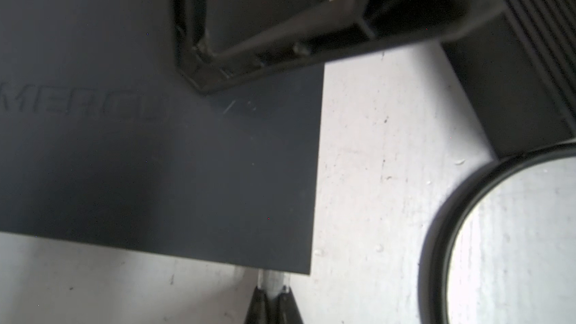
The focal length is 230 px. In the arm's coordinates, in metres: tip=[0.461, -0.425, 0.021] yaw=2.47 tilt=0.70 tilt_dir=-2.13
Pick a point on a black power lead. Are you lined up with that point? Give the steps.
Black power lead: pixel (452, 215)
Going straight down, the gripper lands at: (269, 294)
Offset right in the picture ≈ 0.077 m
Offset up in the picture ≈ 0.029 m
Picture right, in the arm's axes = (cos(yaw), sin(yaw)) = (cos(2.47), sin(2.47)) = (-0.783, 0.622)
Picture up, in the arm's axes = (-sin(yaw), cos(yaw)) = (-0.622, -0.783)
Move = offset right × picture right + offset up × picture up = 0.077 × (-0.783, 0.622) + 0.029 × (-0.622, -0.783) = (-0.078, 0.025) m
New position = tip + move = (0.461, -0.425) + (-0.078, 0.025) = (0.383, -0.400) m
Distance to move = √((-0.078)² + 0.025²) = 0.082 m
Lined up (within 0.02 m)? 0.082 ≥ 0.02, so no
